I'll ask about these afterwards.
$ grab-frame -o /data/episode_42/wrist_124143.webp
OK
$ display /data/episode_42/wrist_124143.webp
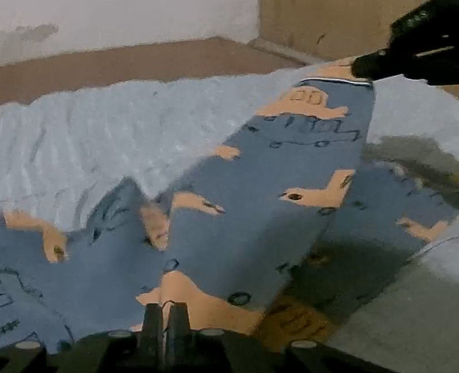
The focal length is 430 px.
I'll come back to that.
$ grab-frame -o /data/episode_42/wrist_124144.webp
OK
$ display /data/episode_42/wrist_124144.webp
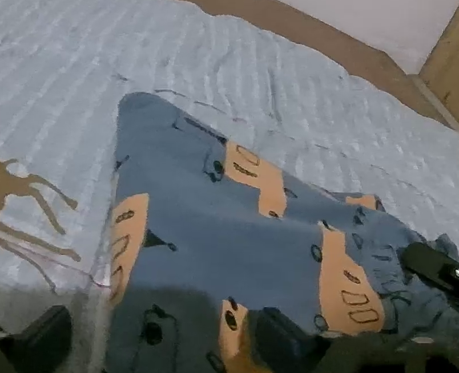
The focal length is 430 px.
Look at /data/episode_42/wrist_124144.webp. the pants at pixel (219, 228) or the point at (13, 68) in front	pants at pixel (219, 228)
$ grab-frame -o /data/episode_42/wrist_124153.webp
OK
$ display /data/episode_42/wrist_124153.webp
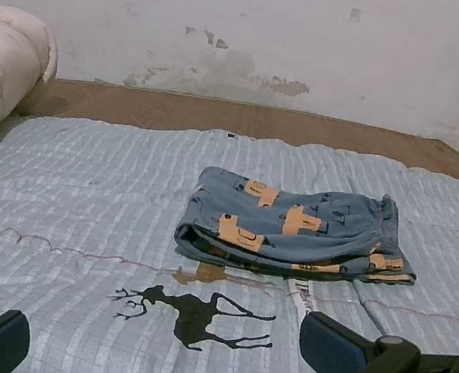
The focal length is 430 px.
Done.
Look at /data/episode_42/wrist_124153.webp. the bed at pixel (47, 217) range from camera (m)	0.402
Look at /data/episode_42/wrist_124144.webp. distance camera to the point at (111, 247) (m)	0.187
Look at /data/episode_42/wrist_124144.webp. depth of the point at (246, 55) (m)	0.481
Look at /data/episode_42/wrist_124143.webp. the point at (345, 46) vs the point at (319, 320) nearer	point at (319, 320)
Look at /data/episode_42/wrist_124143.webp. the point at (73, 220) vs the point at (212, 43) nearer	point at (73, 220)
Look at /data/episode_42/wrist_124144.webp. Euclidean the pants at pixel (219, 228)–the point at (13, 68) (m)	0.210
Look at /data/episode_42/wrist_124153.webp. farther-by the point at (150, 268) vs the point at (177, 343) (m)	0.094
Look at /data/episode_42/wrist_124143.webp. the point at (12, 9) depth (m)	1.136
